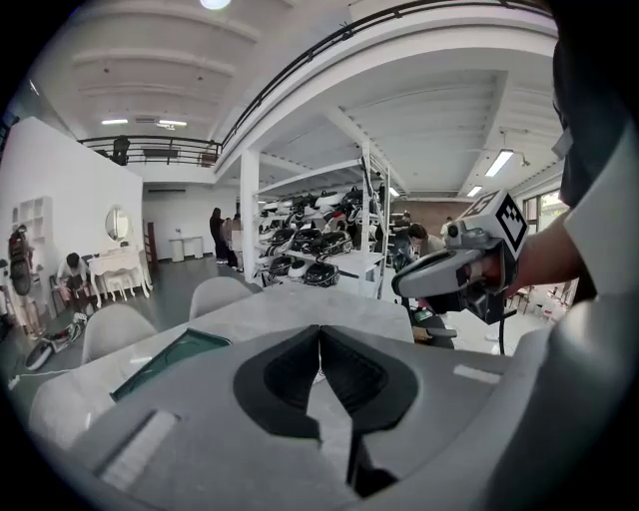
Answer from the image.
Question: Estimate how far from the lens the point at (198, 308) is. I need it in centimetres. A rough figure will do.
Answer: 58

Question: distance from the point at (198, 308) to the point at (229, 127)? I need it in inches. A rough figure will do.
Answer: 270

